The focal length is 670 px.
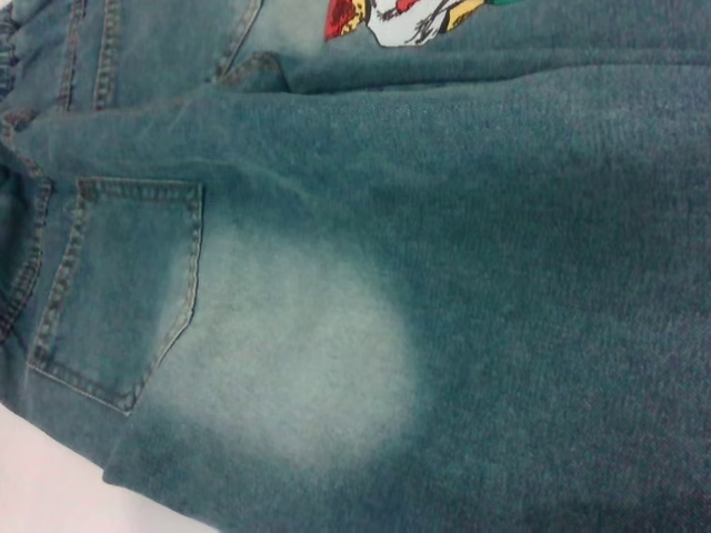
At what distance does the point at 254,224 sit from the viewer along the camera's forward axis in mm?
296

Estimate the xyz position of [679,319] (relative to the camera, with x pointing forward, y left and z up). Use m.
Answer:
(0.195, -0.091, -0.015)

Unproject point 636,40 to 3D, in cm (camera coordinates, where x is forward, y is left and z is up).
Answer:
(21.4, -8.6, 7.2)

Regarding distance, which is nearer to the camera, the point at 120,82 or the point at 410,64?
the point at 410,64

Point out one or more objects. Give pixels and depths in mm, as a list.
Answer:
- pocket [122,278]: 347 mm

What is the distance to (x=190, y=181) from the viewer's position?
31.7 centimetres

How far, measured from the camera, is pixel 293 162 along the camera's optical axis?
0.270m

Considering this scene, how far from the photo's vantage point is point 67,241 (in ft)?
1.258

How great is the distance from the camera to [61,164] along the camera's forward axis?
360mm

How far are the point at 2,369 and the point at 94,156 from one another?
0.507 feet

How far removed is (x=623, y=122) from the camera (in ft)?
0.661

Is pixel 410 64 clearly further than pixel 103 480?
No

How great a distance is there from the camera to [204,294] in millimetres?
309

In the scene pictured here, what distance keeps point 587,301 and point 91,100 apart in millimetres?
314

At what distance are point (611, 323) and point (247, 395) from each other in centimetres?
15.1

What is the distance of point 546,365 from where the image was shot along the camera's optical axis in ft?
0.703

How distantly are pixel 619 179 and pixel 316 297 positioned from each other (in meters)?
0.124
